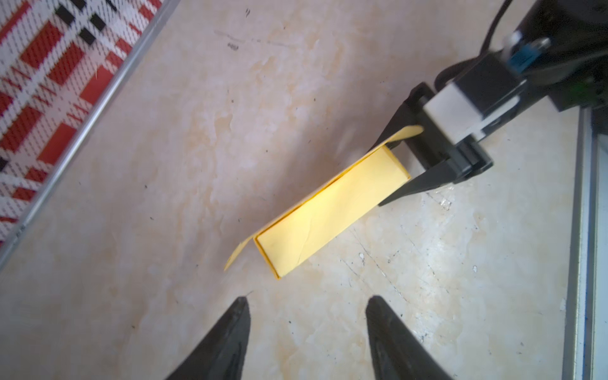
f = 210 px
Input: If the hand keeps moving straight where it points, how far until the fingertips are level with the box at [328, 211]? Roughly is fine.
Output: Approximately 0.10 m.
Input: What's the lateral misalignment of the box relative to the jaws? Roughly is fine.
Output: 0.02 m right.
